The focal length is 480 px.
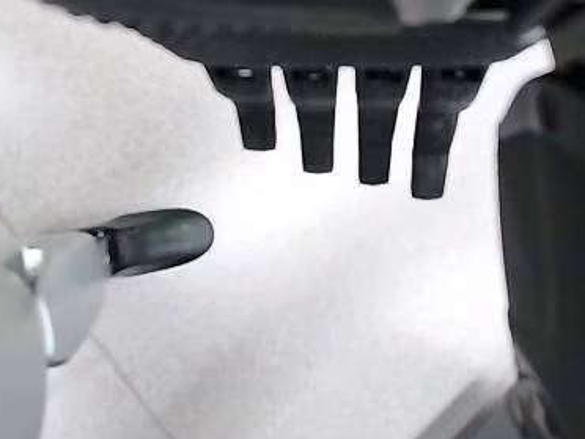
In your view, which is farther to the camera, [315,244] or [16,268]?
[315,244]

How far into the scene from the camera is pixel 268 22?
6.9cm

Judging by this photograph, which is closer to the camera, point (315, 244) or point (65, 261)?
point (65, 261)

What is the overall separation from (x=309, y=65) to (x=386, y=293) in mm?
535

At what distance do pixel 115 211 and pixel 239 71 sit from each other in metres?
0.450

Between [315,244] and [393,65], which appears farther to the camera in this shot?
[315,244]

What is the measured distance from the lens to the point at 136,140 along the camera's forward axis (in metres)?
0.532

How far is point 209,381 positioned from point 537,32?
54.4 cm

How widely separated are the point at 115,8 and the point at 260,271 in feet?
1.659

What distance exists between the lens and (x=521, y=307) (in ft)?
0.259

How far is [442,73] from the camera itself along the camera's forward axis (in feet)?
0.358

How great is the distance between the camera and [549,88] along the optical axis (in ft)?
0.201

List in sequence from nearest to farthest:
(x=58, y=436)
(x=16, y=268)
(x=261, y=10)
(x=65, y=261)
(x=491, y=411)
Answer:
(x=261, y=10), (x=16, y=268), (x=65, y=261), (x=58, y=436), (x=491, y=411)

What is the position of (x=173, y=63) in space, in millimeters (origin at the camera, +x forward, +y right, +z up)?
(541, -128, 172)

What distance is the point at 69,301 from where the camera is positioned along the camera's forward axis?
31.2 cm

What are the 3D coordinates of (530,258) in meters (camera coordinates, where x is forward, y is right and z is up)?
(0.073, 0.038, -0.006)

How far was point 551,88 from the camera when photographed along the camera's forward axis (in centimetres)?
6.1

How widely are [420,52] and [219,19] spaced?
0.035 m

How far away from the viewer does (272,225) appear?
0.569 m

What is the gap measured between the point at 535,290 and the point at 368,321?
53.8cm

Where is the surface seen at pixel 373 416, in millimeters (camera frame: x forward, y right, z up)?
(595, 103, -246)

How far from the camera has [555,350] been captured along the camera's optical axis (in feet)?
0.248

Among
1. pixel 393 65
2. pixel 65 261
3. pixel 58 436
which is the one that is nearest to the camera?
pixel 393 65
